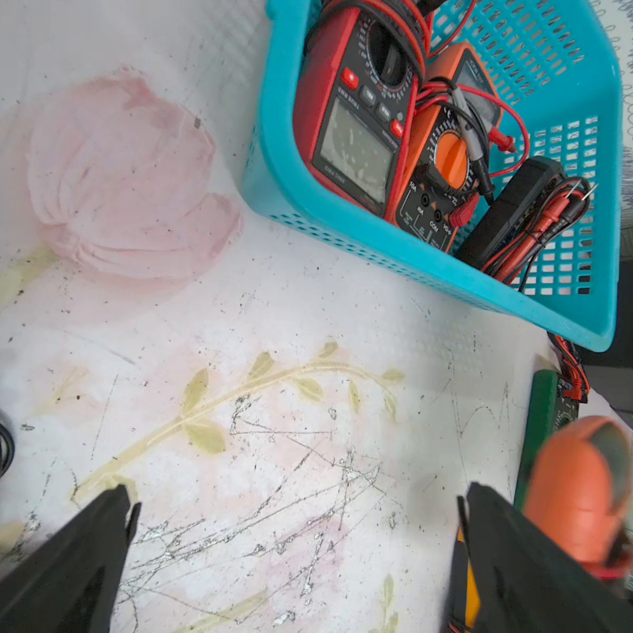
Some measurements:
### If the gripper closed right now aiming at the orange-and-black multimeter at column 439, row 176, on which side of the gripper, from the camera's view, would the orange-and-black multimeter at column 439, row 176 be left behind, left or right?
right

### Which direction, right or left, do you sweep the orange-and-black multimeter at column 439, row 176 to get it farther from the gripper, as the camera sees it?
right

